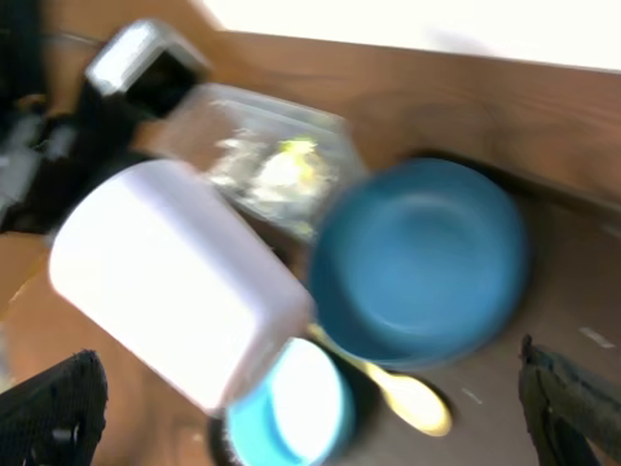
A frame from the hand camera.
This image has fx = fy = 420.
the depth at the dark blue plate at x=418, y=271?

The camera is 41.2cm from the dark blue plate at x=418, y=271.

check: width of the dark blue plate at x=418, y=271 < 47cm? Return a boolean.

true

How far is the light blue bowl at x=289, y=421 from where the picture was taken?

The light blue bowl at x=289, y=421 sits about 40.8cm away.

